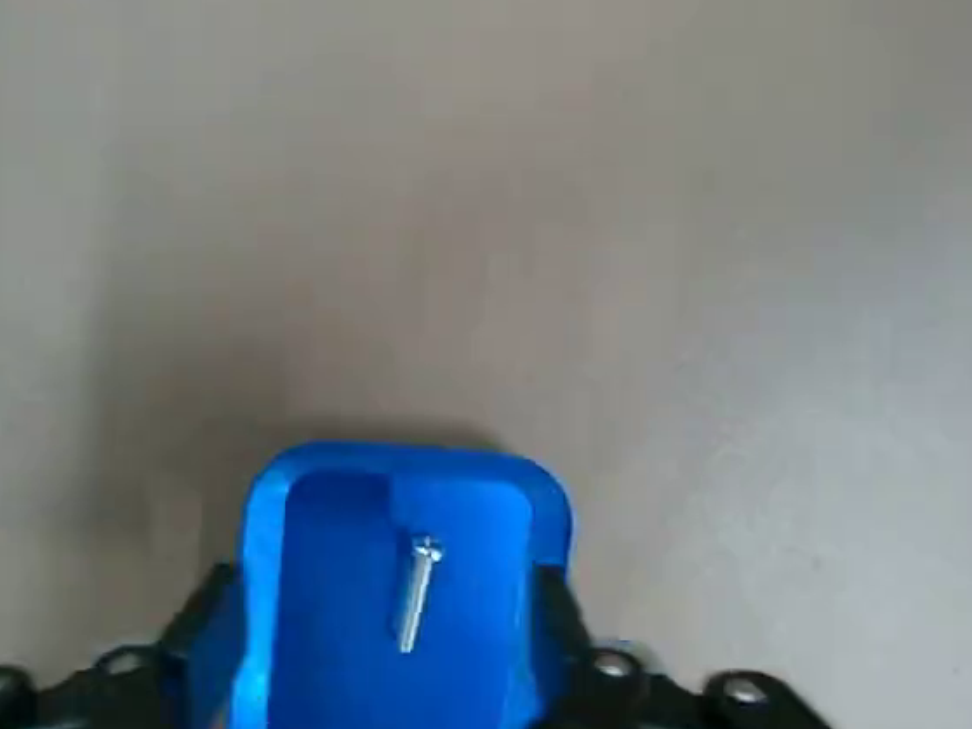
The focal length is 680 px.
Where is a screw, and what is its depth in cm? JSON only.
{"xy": [426, 548], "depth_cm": 18.1}
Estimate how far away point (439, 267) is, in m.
0.18
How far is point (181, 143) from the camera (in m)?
0.17
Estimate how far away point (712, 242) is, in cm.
18.8
